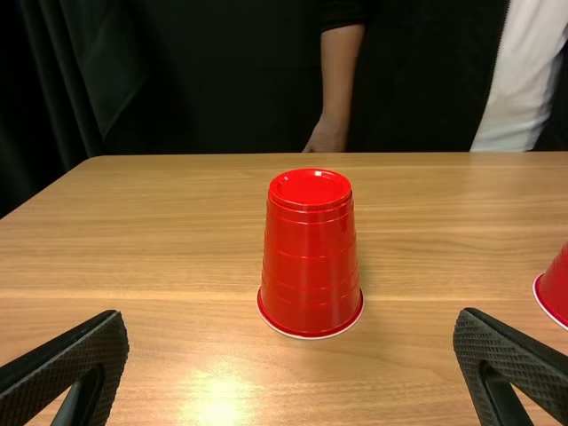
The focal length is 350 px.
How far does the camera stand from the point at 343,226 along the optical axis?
0.249 m

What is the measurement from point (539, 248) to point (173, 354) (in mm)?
378

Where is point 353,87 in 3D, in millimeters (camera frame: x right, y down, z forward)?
(122, -227, 633)

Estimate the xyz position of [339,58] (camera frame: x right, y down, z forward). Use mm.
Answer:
(93, -273, 616)

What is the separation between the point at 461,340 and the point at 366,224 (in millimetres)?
342

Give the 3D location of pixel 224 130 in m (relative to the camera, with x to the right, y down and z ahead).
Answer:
(-0.125, -0.160, 0.689)

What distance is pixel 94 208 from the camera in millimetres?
474

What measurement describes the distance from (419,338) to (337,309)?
70mm

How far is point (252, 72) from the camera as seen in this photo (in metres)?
0.636

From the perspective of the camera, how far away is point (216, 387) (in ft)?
0.802

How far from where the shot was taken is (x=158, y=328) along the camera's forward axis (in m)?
0.291

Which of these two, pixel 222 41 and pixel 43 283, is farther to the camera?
pixel 222 41

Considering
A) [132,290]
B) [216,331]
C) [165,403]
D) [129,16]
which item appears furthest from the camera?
[129,16]

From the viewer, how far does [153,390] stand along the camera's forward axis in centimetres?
24.4

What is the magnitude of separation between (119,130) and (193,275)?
0.469 meters

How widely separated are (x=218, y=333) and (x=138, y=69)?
0.538 m

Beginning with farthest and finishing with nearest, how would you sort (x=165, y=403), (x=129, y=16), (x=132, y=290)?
(x=129, y=16) > (x=132, y=290) > (x=165, y=403)

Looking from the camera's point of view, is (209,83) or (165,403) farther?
(209,83)

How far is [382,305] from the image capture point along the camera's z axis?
0.305m

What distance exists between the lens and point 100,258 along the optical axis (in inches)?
14.77

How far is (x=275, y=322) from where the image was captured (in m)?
0.288

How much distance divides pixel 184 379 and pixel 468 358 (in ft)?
0.745

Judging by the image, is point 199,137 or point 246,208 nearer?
point 246,208
